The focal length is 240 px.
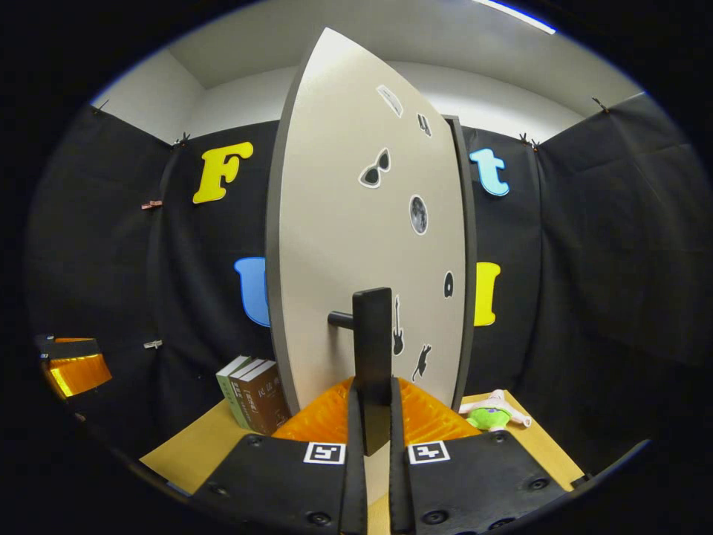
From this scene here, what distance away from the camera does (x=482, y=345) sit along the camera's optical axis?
2.177 feet

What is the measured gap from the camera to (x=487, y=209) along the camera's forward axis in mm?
636

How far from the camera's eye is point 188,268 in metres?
0.603

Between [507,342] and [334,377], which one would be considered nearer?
[334,377]

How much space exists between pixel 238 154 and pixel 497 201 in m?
0.850

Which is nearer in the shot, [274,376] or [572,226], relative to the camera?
[274,376]

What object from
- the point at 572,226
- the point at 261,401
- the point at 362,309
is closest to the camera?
the point at 362,309

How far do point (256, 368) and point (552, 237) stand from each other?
2.815ft

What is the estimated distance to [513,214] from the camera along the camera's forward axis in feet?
2.051

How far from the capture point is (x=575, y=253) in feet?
1.573

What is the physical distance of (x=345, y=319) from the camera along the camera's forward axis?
134 mm

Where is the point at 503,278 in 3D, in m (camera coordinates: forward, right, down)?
(0.642, 0.460, 0.036)

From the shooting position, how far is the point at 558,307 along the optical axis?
21.63 inches

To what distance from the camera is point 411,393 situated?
0.114 m

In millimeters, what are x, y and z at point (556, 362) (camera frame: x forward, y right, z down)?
(511, 646, 349)

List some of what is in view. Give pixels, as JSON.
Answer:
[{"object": "small green plush toy", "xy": [492, 416]}]

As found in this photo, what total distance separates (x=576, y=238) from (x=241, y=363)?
0.866 meters

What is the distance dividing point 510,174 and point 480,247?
0.319m
